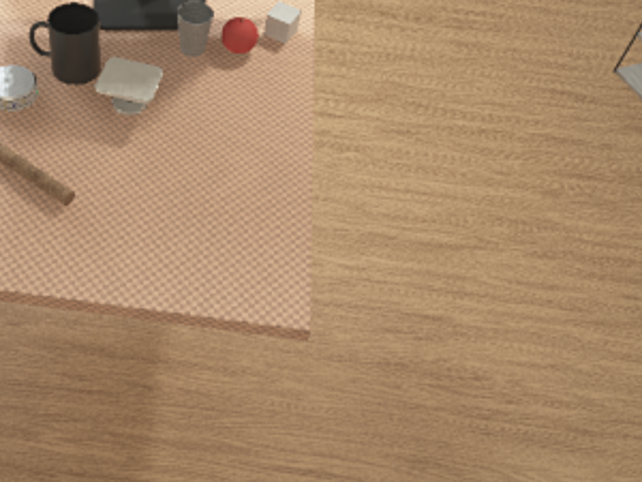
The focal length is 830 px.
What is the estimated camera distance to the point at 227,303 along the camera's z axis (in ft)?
3.930

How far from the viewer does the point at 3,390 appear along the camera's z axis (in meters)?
1.970

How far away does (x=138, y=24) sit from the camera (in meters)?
1.493

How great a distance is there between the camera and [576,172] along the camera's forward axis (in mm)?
2750

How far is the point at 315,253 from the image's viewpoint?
2.379 metres

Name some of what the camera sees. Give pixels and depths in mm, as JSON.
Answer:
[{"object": "mug", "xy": [71, 50], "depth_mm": 1323}, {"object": "can", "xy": [11, 88], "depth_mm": 1311}, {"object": "cup", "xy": [193, 26], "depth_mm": 1411}]

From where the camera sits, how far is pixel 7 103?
1307 mm

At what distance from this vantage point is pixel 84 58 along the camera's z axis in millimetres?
1348

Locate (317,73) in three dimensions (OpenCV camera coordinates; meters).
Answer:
(-0.008, -0.567, 2.816)

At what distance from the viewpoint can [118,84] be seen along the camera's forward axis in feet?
4.347
